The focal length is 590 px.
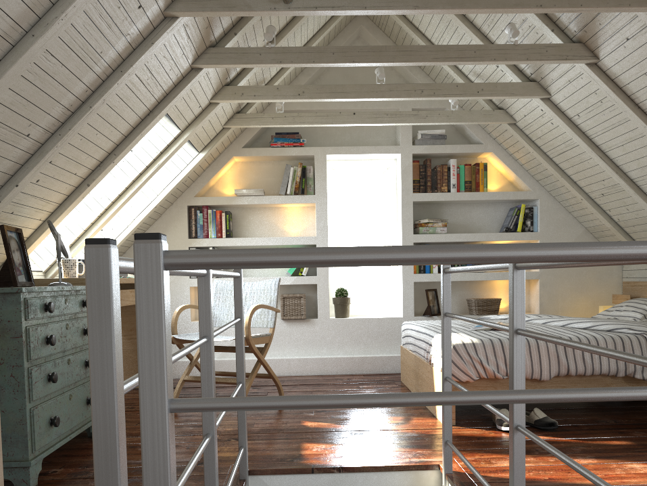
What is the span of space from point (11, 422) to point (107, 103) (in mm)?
1435

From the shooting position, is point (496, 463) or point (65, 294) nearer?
point (496, 463)

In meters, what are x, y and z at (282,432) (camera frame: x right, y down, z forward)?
(-0.21, 0.96, 2.91)

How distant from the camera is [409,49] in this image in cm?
320

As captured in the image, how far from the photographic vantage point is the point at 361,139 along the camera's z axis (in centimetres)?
513

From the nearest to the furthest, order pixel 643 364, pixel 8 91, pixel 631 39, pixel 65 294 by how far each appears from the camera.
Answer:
pixel 643 364 → pixel 8 91 → pixel 65 294 → pixel 631 39

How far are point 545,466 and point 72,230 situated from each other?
297cm

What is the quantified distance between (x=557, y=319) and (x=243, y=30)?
247 cm

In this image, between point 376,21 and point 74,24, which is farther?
point 376,21

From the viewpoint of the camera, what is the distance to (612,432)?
9.16ft

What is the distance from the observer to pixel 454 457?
8.06 ft

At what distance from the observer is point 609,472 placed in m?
2.23

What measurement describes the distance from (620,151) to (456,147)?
145 cm

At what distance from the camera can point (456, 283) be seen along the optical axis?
509cm

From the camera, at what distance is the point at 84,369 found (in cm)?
274

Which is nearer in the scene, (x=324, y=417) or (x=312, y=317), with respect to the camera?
(x=324, y=417)

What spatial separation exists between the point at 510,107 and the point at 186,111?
2258 mm

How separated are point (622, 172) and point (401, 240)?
5.56 ft

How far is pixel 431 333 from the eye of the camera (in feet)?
11.3

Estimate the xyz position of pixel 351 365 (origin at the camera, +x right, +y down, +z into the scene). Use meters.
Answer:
(0.23, 0.99, 4.74)

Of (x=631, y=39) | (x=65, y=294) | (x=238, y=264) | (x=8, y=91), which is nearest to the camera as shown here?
(x=238, y=264)

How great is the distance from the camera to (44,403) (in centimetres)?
231

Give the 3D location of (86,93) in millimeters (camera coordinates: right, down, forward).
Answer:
(-980, -612, 2541)
